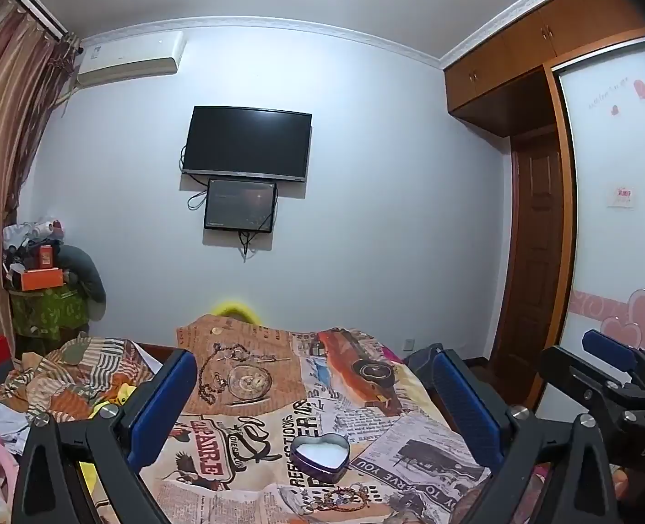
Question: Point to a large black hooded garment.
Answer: I'd need a view that shows the large black hooded garment, and this one doesn't.

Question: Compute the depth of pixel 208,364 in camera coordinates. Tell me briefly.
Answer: That's 28.8 in.

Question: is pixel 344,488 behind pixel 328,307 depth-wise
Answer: No

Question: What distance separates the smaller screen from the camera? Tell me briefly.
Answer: 59.4 in or so.

